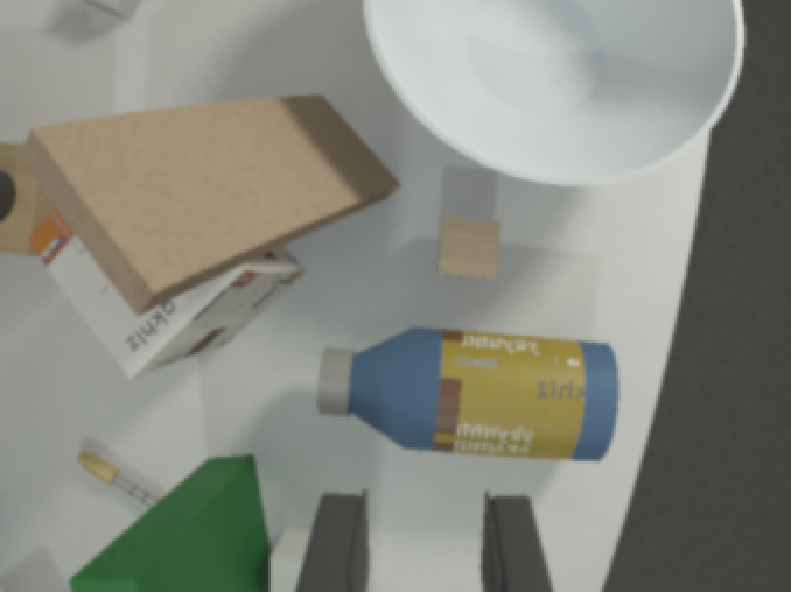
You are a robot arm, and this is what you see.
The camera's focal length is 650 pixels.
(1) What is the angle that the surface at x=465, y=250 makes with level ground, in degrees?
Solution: About 0°
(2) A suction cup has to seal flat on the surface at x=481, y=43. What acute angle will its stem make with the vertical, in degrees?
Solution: About 1°
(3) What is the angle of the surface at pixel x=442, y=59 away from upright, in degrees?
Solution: About 38°
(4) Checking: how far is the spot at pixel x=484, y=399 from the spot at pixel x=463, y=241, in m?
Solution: About 0.071 meters
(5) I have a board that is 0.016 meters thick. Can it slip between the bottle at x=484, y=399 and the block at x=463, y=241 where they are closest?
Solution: Yep
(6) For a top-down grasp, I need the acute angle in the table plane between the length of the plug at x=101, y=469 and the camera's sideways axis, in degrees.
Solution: About 29°
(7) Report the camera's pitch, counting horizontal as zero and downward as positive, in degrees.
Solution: About 87°
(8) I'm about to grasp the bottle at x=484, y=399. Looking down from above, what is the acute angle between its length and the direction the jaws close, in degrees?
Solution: About 4°
